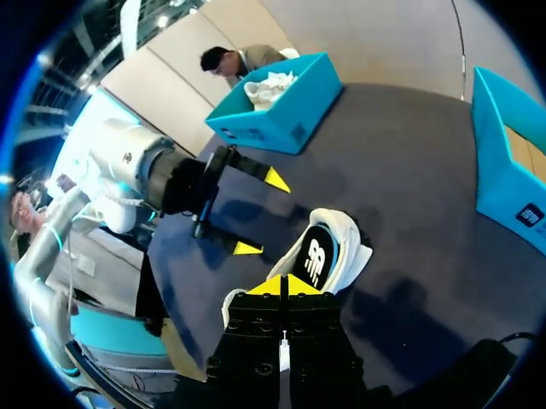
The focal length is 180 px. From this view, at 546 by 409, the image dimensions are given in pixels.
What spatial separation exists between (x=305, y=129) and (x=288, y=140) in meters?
0.061

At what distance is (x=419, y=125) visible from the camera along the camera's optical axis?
282 mm

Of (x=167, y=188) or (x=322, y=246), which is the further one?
(x=322, y=246)

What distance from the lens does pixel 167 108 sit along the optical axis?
134.2 centimetres

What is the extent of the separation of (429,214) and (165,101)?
83.95 inches

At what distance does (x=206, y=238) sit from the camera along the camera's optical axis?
9.16 inches

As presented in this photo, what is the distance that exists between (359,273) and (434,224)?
0.491ft

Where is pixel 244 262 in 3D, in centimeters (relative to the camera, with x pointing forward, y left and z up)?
(37.3, 8.8, -11.7)

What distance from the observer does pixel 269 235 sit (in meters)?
0.369

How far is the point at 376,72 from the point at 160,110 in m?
1.860

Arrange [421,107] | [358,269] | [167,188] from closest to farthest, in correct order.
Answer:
[167,188] → [358,269] → [421,107]

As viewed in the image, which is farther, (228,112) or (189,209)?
(228,112)

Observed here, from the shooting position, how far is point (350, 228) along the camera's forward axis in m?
0.200

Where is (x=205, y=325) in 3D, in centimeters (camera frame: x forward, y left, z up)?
(35.5, 20.3, -29.5)

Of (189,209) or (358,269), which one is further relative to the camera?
(358,269)

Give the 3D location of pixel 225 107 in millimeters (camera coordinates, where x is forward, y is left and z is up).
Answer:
(570, 223, 382)

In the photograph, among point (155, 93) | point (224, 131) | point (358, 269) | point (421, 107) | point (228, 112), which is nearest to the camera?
point (358, 269)

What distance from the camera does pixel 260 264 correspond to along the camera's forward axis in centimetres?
35.2

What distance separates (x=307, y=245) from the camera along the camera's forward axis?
227 millimetres

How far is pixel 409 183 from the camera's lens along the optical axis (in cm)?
26.0

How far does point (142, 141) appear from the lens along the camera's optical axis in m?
0.180

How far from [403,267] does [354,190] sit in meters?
0.163

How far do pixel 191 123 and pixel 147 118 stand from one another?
0.529 metres
